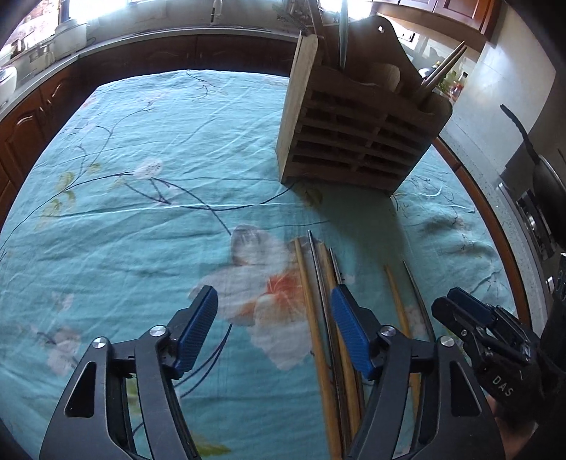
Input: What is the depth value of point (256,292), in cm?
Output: 14.2 centimeters, roughly.
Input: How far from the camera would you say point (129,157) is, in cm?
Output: 18.3 centimeters, roughly.
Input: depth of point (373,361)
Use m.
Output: It's about 0.064 meters away.
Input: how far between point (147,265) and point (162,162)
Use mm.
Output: Best guess: 108 millimeters.
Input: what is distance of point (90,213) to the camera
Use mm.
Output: Estimated at 141 millimeters.
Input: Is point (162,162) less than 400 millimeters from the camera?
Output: Yes
